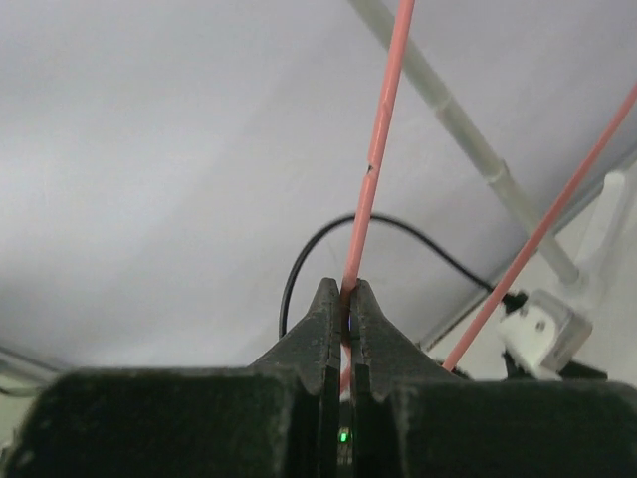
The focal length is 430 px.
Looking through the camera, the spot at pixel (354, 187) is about 63.0 centimeters away.
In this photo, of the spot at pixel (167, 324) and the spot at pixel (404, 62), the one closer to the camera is the spot at pixel (404, 62).
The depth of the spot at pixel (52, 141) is 53.8 centimeters.
